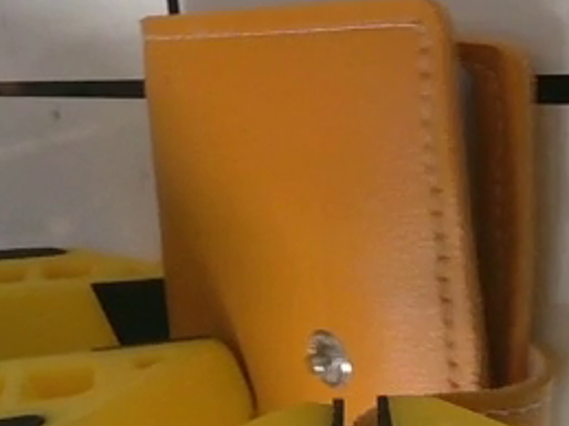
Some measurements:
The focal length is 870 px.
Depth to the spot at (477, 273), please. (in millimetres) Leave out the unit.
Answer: 110
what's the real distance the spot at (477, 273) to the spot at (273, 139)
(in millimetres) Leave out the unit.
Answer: 37
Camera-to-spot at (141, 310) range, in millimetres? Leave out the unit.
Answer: 174
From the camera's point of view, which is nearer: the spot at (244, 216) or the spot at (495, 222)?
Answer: spot at (495, 222)
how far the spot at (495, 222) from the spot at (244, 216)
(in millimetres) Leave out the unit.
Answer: 41
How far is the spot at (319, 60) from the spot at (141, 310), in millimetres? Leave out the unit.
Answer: 77
